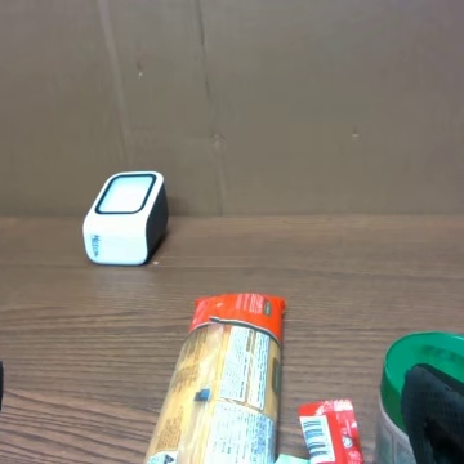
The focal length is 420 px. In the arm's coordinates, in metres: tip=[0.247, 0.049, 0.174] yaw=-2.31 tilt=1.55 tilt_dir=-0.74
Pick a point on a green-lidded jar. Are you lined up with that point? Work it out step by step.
Green-lidded jar: at (453, 352)
Spot straight below the gripper: below the picture
Error right in the picture ~ 0.126 m
Error up in the picture ~ 0.108 m
Picture right, in the arm's axes = (cos(yaw), sin(yaw)) = (cos(-2.31), sin(-2.31)) = (-0.674, -0.739)
Picture up, in the arm's axes = (-sin(yaw), cos(yaw)) = (0.739, -0.674)
Move = error right * picture right + error up * picture up = 0.126 * (-0.674, -0.739) + 0.108 * (0.739, -0.674) = (-0.005, -0.166) m
Target = tip + move = (0.247, 0.049) + (-0.005, -0.166) = (0.242, -0.117) m
Length of the move = sqrt((-0.005)**2 + (-0.166)**2) = 0.166 m
Lined up (within 0.02 m)? 0.166 >= 0.02, so no
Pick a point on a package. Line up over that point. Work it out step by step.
Package: at (221, 407)
Spot straight below the gripper: below the picture
Error right in the picture ~ -0.008 m
Error up in the picture ~ 0.127 m
Picture right, in the arm's axes = (cos(yaw), sin(yaw)) = (cos(-2.31), sin(-2.31)) = (-0.674, -0.739)
Picture up, in the arm's axes = (-sin(yaw), cos(yaw)) = (0.739, -0.674)
Move = error right * picture right + error up * picture up = -0.008 * (-0.674, -0.739) + 0.127 * (0.739, -0.674) = (0.099, -0.080) m
Target = tip + move = (0.247, 0.049) + (0.099, -0.080) = (0.346, -0.031) m
Length of the move = sqrt(0.099**2 + (-0.080)**2) = 0.127 m
Lined up to begin with (within 0.02 m)? 0.127 >= 0.02, so no
